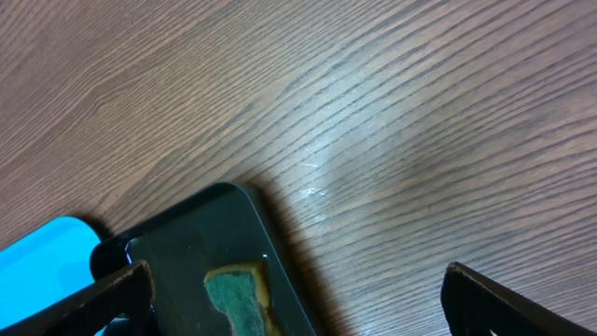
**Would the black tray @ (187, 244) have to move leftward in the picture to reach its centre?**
no

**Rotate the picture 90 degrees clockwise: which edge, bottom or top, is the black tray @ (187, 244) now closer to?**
top

